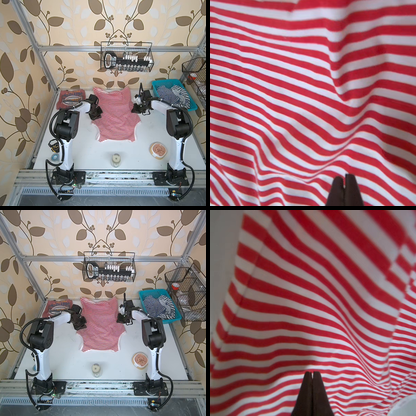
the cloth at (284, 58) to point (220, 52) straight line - 75 mm.
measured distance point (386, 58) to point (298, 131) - 80 mm.
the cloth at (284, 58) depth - 137 mm.
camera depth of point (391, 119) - 102 mm.
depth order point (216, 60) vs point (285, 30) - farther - Point (216, 60).
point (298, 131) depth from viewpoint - 144 mm.
